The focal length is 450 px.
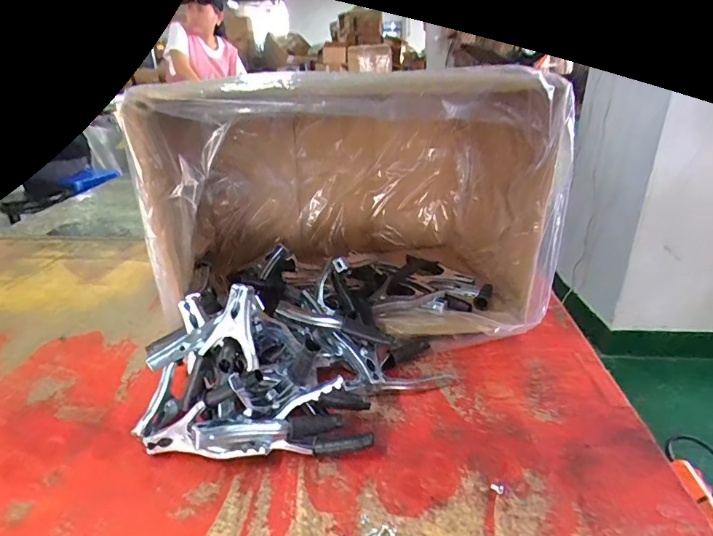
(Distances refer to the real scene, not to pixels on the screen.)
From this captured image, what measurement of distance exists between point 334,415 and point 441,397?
0.460 feet

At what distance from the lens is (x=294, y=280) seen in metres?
0.719

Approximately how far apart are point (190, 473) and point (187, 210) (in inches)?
11.37

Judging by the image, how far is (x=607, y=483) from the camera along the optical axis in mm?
428

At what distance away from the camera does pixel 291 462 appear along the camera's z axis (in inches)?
18.24

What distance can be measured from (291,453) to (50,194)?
7.900ft

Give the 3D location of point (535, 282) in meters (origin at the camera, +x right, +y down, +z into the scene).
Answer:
(0.247, 0.020, 0.617)

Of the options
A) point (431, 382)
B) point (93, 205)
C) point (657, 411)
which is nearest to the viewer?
point (431, 382)

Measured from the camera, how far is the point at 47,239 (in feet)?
3.396

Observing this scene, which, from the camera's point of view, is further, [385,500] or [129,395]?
[129,395]

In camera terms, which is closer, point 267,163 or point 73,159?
point 267,163

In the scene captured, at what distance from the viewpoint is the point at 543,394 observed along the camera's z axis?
54.5 cm

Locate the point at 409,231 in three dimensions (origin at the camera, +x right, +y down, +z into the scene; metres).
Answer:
(0.109, -0.076, 0.927)

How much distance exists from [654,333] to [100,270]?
1.901 metres

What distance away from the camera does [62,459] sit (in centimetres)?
47.5

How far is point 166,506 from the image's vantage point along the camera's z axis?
422 mm

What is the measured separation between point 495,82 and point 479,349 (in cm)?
34.6

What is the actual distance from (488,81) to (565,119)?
3.75 inches

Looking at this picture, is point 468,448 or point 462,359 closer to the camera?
point 468,448

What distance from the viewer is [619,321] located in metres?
1.721

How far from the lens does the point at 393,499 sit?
42.1 cm

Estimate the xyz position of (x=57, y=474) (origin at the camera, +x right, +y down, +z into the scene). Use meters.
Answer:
(-0.306, 0.211, 0.457)

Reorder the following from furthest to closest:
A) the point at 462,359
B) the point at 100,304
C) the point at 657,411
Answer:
the point at 657,411 > the point at 100,304 > the point at 462,359
